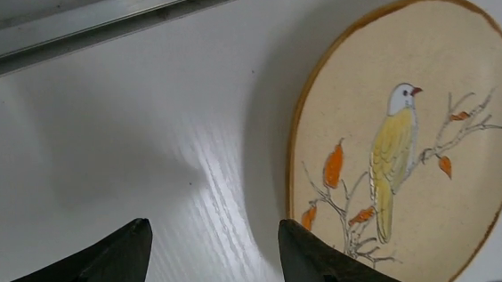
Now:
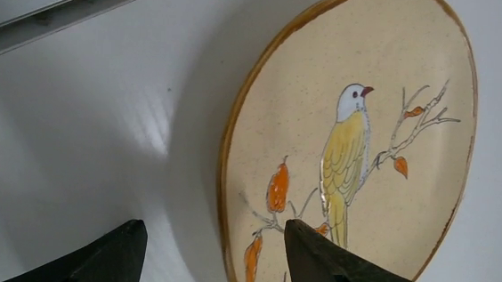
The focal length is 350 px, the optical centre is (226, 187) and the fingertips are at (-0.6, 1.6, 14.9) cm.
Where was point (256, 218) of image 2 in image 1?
[313, 188]
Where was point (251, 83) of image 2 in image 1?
[318, 71]
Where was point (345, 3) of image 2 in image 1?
[401, 10]
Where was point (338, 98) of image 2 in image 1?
[390, 94]
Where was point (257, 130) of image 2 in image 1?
[320, 111]
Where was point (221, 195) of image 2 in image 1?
[290, 157]
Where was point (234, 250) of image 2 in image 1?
[294, 210]
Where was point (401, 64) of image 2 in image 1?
[449, 71]
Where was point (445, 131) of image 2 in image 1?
[489, 137]
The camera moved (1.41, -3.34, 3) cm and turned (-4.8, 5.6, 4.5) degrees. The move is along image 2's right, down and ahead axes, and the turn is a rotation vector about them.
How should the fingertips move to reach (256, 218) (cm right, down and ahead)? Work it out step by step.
Match in image 1: (313, 188)
Lens distortion: small
With the camera's turn undone = (313, 188) rotated by (4.8, -5.6, -4.5) degrees = (276, 153)
Shift in y = 153 - 218 = -65 px
Pixels from centre = 153 - 187 = -34 px
Depth = (focal length * move down - pixels from centre * move ahead) / shift = (350 * (-3.34) - (-34) * 3) / (-65) = (-1169 - (-102)) / (-65) = -1067 / (-65) = 16.4 cm
Right of the camera = (x - centre x) * depth / focal length = (256 - 226) * 16.4 / 350 = 1.4 cm
Down from the camera = (y - centre y) * depth / focal length = (218 - 187) * 16.4 / 350 = 1.5 cm
From the fingertips = (right, down, depth) - fingertips = (1.4, 1.5, 16.4) - (-0.6, 1.6, 14.9) = (2.0, -0.1, 1.5) cm
Would the fingertips close on that exact spot? maybe
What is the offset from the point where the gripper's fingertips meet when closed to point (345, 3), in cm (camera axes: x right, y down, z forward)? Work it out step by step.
Match in image 1: (401, 10)
Lens distortion: small
With the camera's turn undone = (401, 10) rotated by (4.8, -5.6, -4.5) degrees = (352, -32)
Shift in y = -32 - 3 = -35 px
Pixels from centre = -32 - 187 = -219 px
Depth = (focal length * move down - pixels from centre * move ahead) / shift = (350 * (-3.34) - (-219) * 3) / (-35) = (-1169 - (-657)) / (-35) = -512 / (-35) = 14.6 cm
Right of the camera: about 5.1 cm
Down from the camera: about -7.8 cm
From the fingertips = (right, down, depth) - fingertips = (5.1, -7.8, 14.6) - (-0.6, 1.6, 14.9) = (5.7, -9.4, -0.3) cm
Would the fingertips close on that exact spot? no
